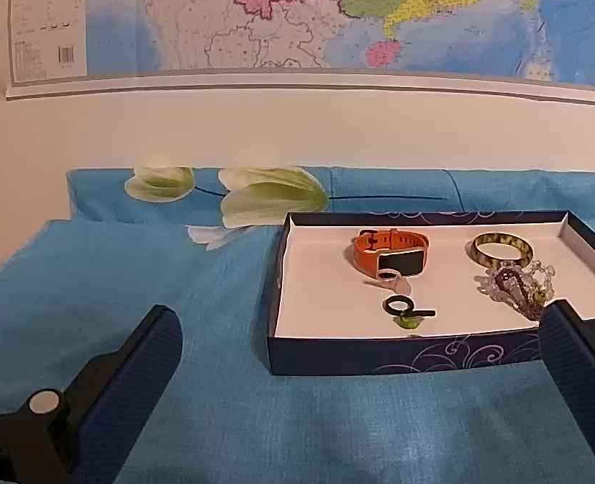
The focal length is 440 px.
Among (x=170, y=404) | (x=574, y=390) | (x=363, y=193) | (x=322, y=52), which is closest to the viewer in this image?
(x=574, y=390)

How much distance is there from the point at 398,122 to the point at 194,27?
25.4cm

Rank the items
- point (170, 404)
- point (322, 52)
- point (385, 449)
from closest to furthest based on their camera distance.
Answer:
point (385, 449) → point (170, 404) → point (322, 52)

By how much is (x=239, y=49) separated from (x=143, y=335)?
1.383 feet

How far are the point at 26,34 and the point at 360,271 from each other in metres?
0.508

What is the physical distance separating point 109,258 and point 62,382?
0.547 feet

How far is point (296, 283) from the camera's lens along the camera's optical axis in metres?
0.366

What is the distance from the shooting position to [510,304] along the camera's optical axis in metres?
0.323

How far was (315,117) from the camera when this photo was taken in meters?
0.477

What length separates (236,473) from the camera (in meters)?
0.207

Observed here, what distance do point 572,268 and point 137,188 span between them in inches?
18.87

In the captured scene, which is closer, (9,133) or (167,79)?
(167,79)

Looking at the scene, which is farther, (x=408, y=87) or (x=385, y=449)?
(x=408, y=87)

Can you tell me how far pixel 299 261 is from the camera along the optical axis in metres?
0.400

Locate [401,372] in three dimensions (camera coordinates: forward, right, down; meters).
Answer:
(0.269, 0.064, 0.084)

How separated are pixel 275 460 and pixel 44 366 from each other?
0.560 ft

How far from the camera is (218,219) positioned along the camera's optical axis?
50.6 cm

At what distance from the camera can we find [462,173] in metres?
0.480

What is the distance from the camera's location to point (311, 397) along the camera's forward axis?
0.844 feet

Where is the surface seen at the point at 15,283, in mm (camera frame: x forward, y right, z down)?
(347, -260, 46)

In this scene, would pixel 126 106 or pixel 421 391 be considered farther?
pixel 126 106

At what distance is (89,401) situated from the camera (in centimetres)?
7.4

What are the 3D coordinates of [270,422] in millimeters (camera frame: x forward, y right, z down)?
(239, -18, 103)
